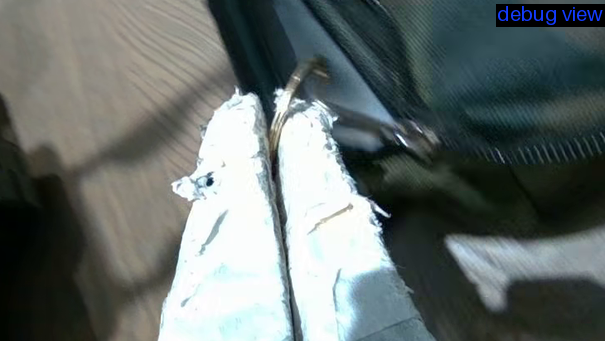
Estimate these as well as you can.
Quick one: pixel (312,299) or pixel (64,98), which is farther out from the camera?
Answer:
Pixel (64,98)
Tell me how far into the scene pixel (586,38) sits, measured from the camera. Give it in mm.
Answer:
~151 millimetres
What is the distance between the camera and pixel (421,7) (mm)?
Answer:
~166 millimetres
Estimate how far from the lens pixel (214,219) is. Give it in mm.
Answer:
~89 millimetres
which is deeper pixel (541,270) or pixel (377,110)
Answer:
Pixel (541,270)
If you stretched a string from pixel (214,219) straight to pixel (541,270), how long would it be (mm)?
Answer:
~255 millimetres
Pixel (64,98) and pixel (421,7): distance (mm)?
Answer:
~350 millimetres
